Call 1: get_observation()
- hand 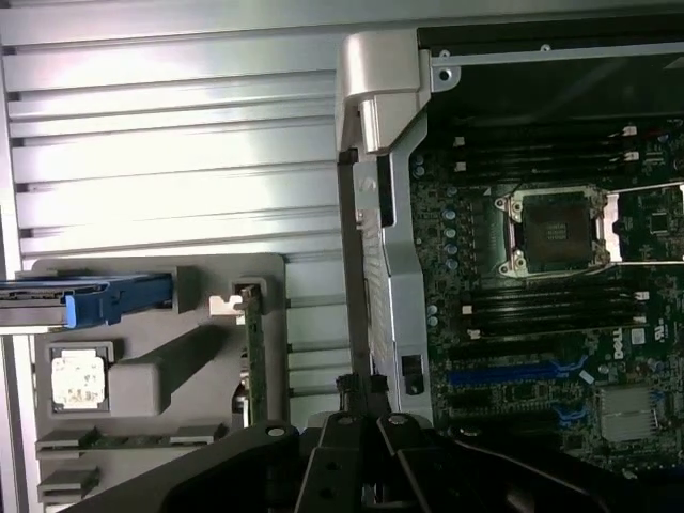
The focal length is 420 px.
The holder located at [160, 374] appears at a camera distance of twenty-three centimetres.
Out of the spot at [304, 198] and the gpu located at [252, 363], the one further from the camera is the spot at [304, 198].
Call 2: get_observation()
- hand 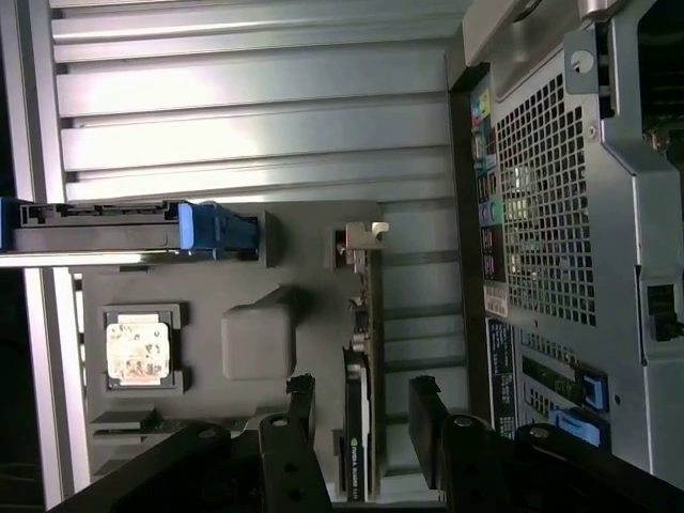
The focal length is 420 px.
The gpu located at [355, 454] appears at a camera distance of twenty-four centimetres.
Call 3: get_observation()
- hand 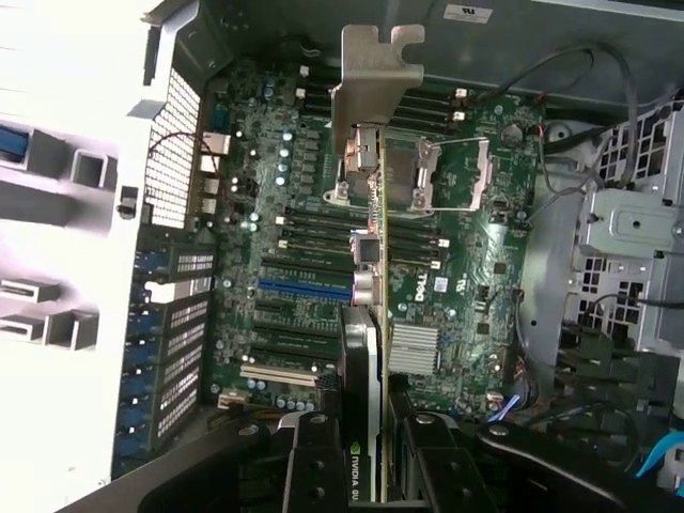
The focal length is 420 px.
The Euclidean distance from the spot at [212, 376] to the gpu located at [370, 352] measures thirty centimetres.
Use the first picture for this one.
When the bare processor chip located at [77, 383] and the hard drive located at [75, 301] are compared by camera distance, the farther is the bare processor chip.
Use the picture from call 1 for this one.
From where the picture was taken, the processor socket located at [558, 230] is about thirty-five centimetres away.
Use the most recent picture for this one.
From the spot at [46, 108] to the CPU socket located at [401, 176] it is thirty-five centimetres.
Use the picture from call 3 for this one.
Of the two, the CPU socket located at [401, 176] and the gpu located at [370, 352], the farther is the CPU socket.
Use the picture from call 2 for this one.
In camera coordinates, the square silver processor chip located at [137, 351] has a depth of twenty-nine centimetres.
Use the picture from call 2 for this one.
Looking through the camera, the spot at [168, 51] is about thirty-one centimetres away.
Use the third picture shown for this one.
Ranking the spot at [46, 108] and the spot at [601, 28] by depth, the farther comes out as the spot at [46, 108].
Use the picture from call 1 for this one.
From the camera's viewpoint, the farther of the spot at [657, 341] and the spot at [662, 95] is the spot at [657, 341].
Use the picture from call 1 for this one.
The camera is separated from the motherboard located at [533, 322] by thirty-five centimetres.
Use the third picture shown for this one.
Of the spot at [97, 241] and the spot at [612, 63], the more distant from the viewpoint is the spot at [97, 241].
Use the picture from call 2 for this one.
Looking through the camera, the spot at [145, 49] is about thirty-one centimetres away.
